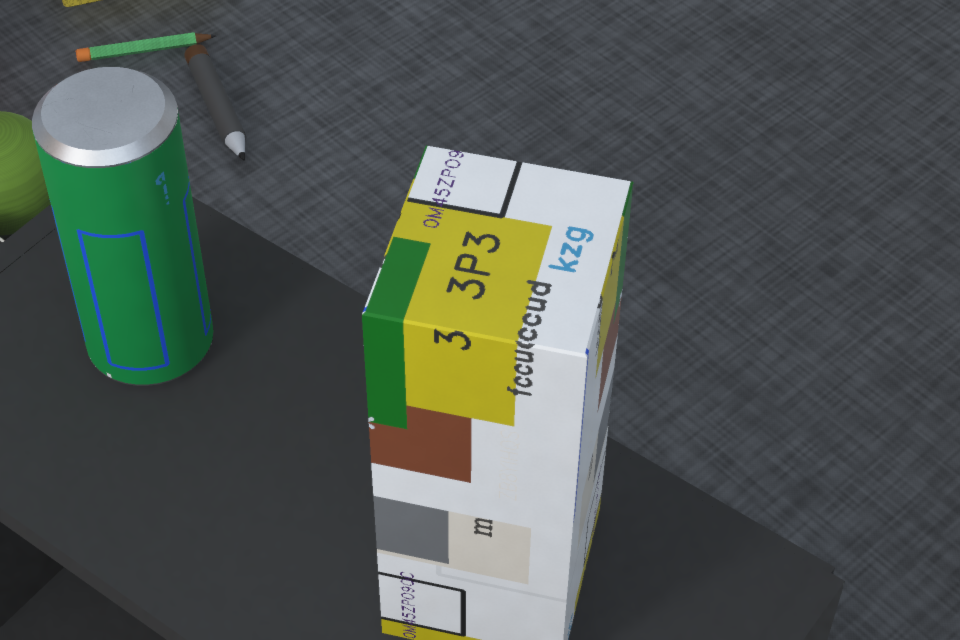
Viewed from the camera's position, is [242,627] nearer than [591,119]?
Yes

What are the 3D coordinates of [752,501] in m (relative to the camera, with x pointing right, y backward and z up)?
(0.150, -0.987, -0.100)

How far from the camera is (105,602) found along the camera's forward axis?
0.93m

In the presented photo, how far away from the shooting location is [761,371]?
3.436 feet

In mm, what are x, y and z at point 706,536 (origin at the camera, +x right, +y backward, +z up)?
(88, -695, -84)

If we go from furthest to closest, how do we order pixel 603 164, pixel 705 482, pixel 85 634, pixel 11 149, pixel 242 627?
pixel 603 164 → pixel 11 149 → pixel 705 482 → pixel 85 634 → pixel 242 627

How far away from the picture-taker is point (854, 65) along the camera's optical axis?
1224 mm

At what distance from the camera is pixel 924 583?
95.3cm

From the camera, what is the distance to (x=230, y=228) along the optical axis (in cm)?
80.0

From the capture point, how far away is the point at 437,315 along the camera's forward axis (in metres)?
0.53

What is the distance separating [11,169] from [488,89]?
324 mm

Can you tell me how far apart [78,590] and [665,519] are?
370 millimetres

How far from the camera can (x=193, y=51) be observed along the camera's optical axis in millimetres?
1205

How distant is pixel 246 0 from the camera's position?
1.26m

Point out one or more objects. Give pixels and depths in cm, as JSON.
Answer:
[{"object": "box", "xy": [492, 394], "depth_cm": 54.2}]

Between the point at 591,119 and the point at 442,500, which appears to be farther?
the point at 591,119

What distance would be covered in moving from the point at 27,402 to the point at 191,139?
461mm
